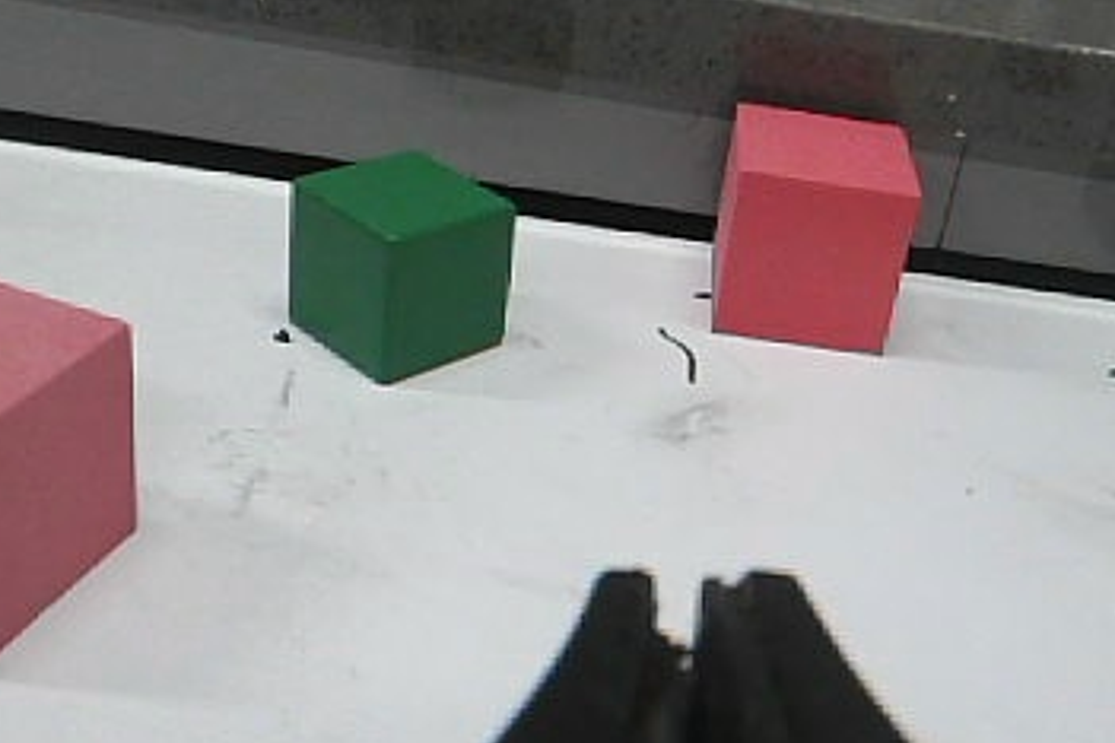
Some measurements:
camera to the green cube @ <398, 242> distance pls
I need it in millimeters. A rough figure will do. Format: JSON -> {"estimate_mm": 441}
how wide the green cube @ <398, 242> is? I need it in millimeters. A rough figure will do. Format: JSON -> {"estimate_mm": 65}
